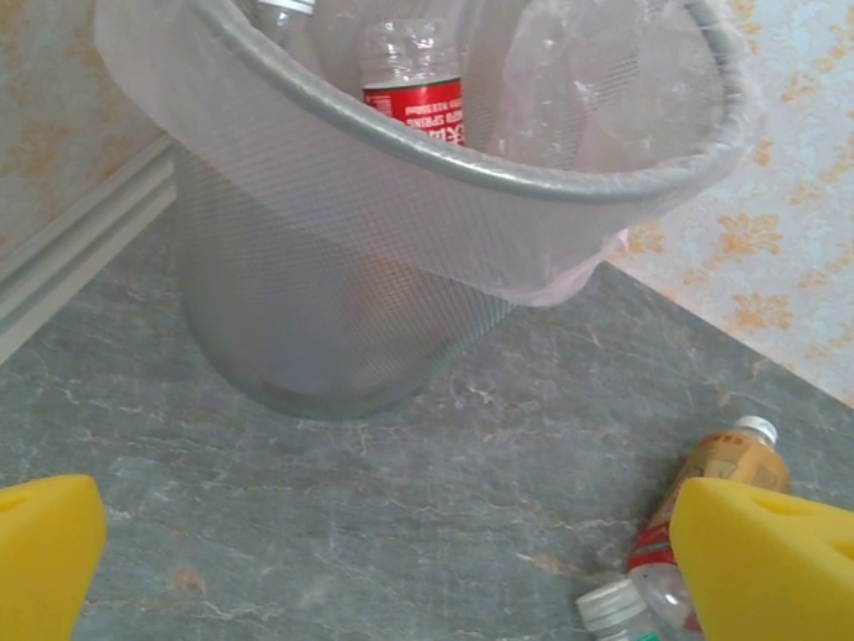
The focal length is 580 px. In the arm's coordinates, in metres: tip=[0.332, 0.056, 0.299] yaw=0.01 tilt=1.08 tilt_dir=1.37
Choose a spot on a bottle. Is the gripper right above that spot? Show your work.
Bottle: at (410, 72)
Spot straight below the gripper: (215, 625)
Error right in the picture ~ 0.058 m
Error up in the picture ~ 0.288 m
Picture right, in the arm's axes = (cos(yaw), sin(yaw)) = (cos(0.01), sin(0.01)) = (1.000, 0.010)
Picture up, in the arm's axes = (-sin(yaw), cos(yaw)) = (-0.010, 1.000)
Move = error right * picture right + error up * picture up = 0.058 * (1.000, 0.010) + 0.288 * (-0.010, 1.000) = (0.055, 0.289) m
Target = tip + move = (0.332, 0.056) + (0.055, 0.289) = (0.387, 0.345) m
Length of the move = sqrt(0.055**2 + 0.289**2) = 0.294 m
Lined up (within 0.02 m)? 0.294 >= 0.02, so no
